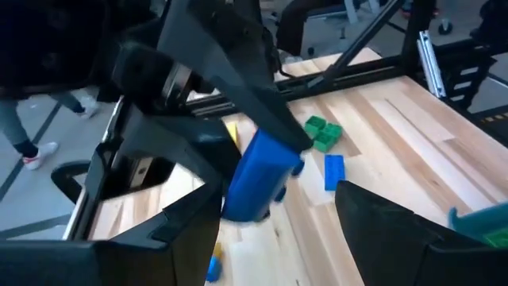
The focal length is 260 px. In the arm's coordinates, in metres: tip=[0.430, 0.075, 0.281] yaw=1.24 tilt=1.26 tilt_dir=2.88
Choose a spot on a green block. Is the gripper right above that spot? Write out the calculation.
Green block: at (325, 141)
Where the gripper would land: (280, 190)
Error right in the picture ≈ 0.069 m
Error up in the picture ≈ 0.307 m
Picture right, in the arm's axes = (cos(yaw), sin(yaw)) = (cos(1.24), sin(1.24)) = (0.325, 0.946)
Picture up, in the arm's axes = (-sin(yaw), cos(yaw)) = (-0.946, 0.325)
Move = error right * picture right + error up * picture up = 0.069 * (0.325, 0.946) + 0.307 * (-0.946, 0.325) = (-0.268, 0.165) m
New position = tip + move = (0.430, 0.075) + (-0.268, 0.165) = (0.162, 0.240) m
Length of the move = sqrt((-0.268)^2 + 0.165^2) = 0.315 m
Lined up (within 0.02 m)? 0.315 >= 0.02, so no
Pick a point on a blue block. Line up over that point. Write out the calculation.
Blue block: at (334, 160)
Where the gripper would land: (280, 190)
Error right in the picture ≈ 0.073 m
Error up in the picture ≈ 0.259 m
Picture right, in the arm's axes = (cos(yaw), sin(yaw)) = (cos(1.24), sin(1.24)) = (0.325, 0.946)
Picture up, in the arm's axes = (-sin(yaw), cos(yaw)) = (-0.946, 0.325)
Move = error right * picture right + error up * picture up = 0.073 * (0.325, 0.946) + 0.259 * (-0.946, 0.325) = (-0.221, 0.153) m
New position = tip + move = (0.430, 0.075) + (-0.221, 0.153) = (0.209, 0.228) m
Length of the move = sqrt((-0.221)^2 + 0.153^2) = 0.269 m
Already lined up (within 0.02 m)? 0.269 >= 0.02, so no
